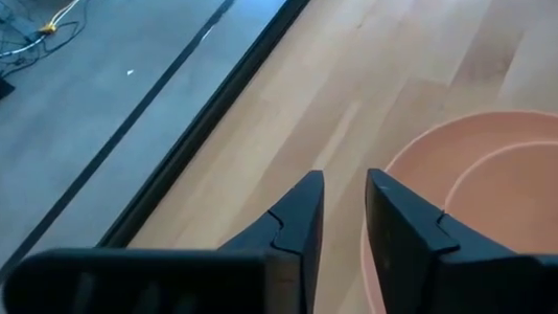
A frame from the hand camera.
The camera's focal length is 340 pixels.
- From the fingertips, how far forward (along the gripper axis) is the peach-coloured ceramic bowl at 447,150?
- 20.1 cm
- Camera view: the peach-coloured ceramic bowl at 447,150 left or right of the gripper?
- right
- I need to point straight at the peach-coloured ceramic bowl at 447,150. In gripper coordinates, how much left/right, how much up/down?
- right 11.7 cm, down 7.3 cm
